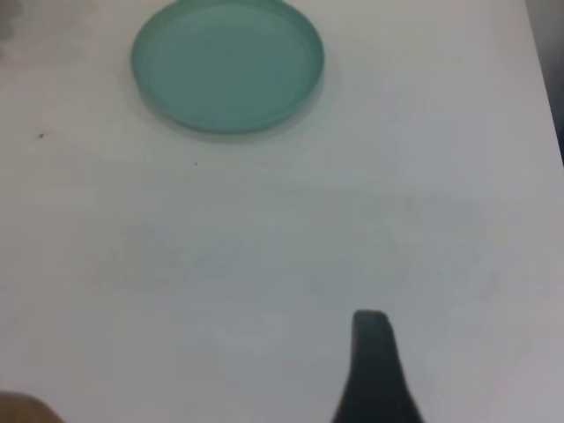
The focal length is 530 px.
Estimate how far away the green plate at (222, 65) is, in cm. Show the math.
Physical size ~ 20.1 cm
Opposite edges: (132, 66), (322, 66)
Apparent size = 322 - 132 = 190 px
Distance = focal length * physical size / apparent size = 530 * 20.1 / 190 = 56.1 cm
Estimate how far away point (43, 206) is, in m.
0.491
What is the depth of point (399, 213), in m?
0.496
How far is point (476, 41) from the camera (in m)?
0.614
